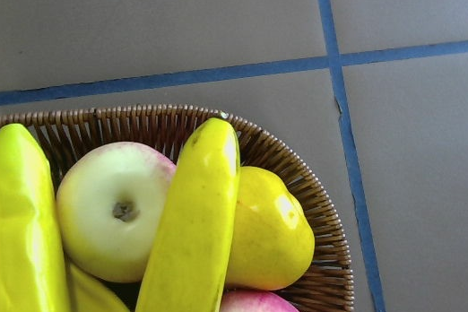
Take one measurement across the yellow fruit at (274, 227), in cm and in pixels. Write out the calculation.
Actual size ≈ 6.4 cm
Opposite edges: (267, 290), (281, 180)
Size in the image = sqrt((281 - 267)^2 + (290 - 180)^2) = 111 px
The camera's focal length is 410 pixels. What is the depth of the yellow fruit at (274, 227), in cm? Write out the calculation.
Depth = focal length * actual size / size in the image = 410 * 6.4 / 111 = 23.6 cm
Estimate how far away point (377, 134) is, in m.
0.330
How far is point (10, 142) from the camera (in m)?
0.223
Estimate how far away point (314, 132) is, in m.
0.323
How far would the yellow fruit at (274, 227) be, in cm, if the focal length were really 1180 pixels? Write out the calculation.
Depth = focal length * actual size / size in the image = 1180 * 6.4 / 111 = 68.0 cm
